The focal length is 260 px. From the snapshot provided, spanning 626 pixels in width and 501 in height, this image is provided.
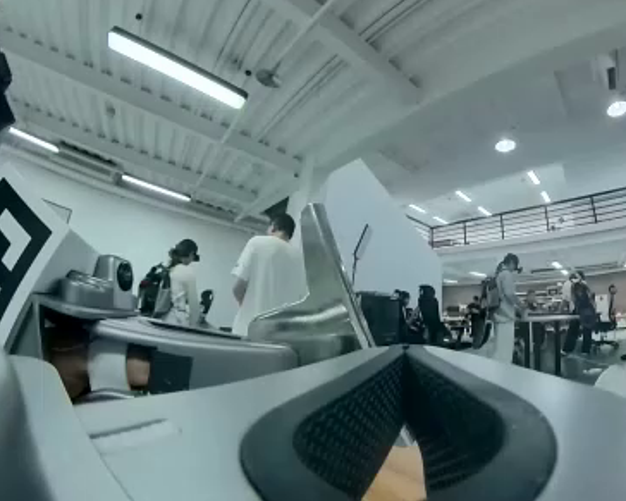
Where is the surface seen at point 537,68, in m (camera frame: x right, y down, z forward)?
(1.255, -1.109, 0.918)

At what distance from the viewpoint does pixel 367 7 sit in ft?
3.88

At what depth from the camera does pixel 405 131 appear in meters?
1.93

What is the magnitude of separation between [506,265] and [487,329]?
0.75 metres

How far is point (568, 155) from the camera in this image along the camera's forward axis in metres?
3.93

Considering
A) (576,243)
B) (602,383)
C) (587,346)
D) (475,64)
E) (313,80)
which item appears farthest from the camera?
(576,243)

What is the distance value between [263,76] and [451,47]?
4.211 ft

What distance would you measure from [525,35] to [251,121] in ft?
8.53

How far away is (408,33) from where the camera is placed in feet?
4.13

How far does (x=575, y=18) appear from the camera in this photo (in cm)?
58.3

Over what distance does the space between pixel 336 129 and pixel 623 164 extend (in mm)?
6850

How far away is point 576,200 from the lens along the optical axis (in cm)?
393.2

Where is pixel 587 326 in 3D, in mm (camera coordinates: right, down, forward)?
(3832, 1306, 2355)

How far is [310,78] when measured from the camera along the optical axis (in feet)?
6.24

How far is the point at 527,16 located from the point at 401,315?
3729 millimetres

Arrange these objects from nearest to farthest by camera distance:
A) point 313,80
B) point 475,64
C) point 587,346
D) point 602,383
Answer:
point 602,383 → point 475,64 → point 313,80 → point 587,346

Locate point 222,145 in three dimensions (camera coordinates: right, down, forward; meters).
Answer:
(-1.054, -1.127, 2.870)

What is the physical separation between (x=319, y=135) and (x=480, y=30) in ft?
6.16

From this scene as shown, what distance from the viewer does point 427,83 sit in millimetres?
1536

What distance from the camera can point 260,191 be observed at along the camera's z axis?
442.9 centimetres

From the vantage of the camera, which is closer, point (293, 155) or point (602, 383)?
point (602, 383)

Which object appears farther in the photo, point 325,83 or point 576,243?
point 576,243

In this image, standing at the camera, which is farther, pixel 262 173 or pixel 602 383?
pixel 262 173
